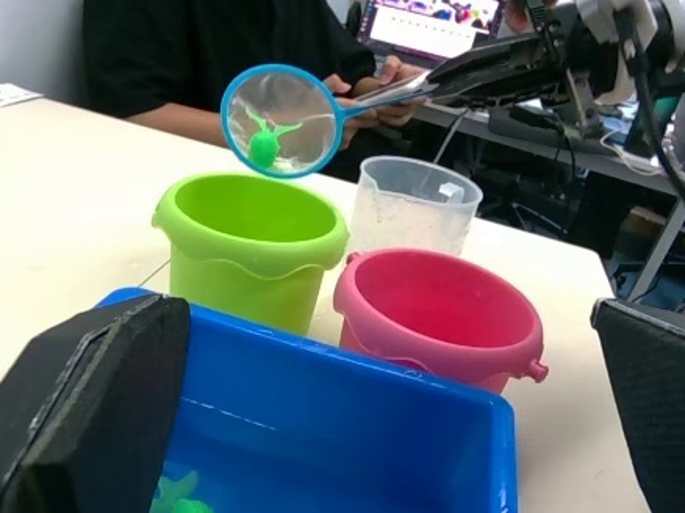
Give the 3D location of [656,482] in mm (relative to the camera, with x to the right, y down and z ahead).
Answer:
(43, 31, 79)

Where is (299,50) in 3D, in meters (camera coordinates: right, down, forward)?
(-0.073, -0.343, 1.045)

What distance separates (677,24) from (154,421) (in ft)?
1.151

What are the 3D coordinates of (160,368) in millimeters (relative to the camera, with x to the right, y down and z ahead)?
(-26, 16, 87)

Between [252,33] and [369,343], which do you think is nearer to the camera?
[369,343]

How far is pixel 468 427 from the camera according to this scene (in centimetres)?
27.5

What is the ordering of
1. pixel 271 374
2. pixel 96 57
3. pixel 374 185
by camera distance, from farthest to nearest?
pixel 96 57 > pixel 374 185 > pixel 271 374

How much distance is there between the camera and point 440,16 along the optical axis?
133.1cm

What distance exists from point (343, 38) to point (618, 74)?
0.833 m

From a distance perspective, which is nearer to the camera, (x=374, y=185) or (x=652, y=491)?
(x=652, y=491)

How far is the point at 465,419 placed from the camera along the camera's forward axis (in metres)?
0.275

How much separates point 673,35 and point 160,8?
0.752 metres

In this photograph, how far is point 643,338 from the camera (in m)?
0.083

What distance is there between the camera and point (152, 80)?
0.880 metres

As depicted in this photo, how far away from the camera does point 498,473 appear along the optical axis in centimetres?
23.3

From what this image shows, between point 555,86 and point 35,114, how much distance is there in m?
0.619

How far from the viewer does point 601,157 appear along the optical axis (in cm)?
112.1

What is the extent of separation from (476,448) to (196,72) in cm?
81.7

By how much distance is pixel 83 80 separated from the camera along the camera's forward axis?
0.938m

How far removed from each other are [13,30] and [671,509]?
3.044ft

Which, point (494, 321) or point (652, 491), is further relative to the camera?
point (494, 321)

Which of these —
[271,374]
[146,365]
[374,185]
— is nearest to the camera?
[146,365]

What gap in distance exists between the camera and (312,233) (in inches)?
16.15
